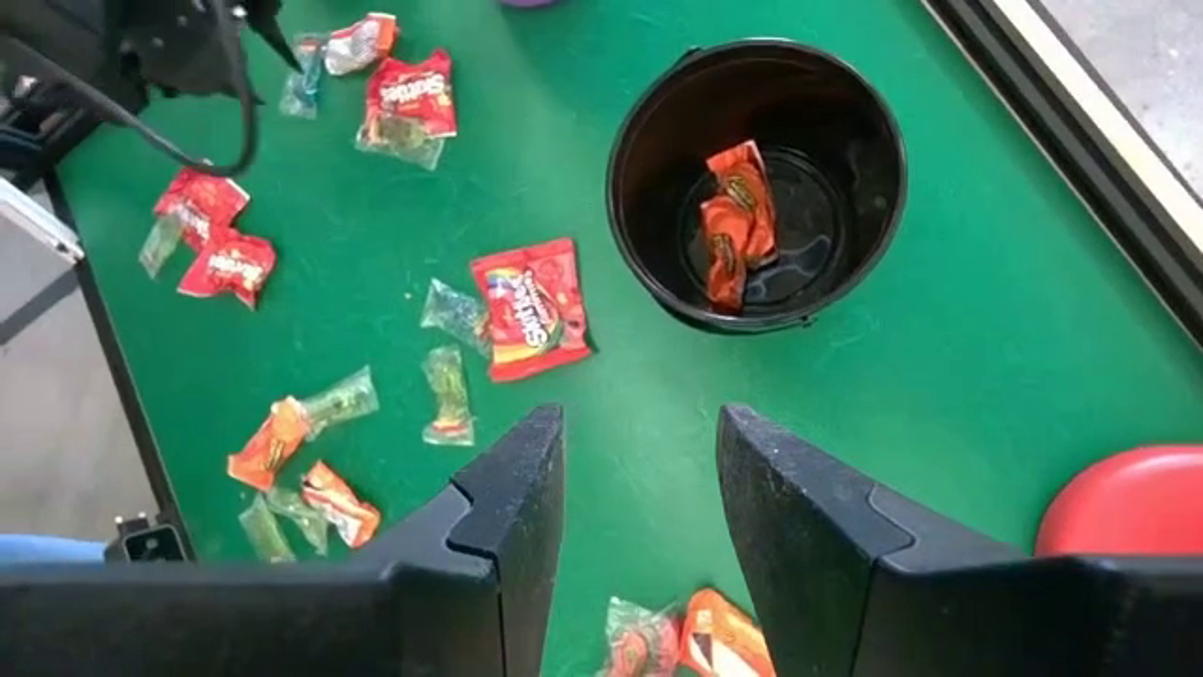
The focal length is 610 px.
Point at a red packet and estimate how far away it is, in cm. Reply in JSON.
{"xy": [529, 283], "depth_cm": 44.9}
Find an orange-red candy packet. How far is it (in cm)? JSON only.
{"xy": [348, 514], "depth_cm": 47.6}
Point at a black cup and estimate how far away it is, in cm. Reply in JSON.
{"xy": [765, 91], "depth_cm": 34.5}
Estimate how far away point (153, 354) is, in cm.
57.1
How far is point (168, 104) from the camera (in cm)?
59.1
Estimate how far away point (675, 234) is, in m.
0.421
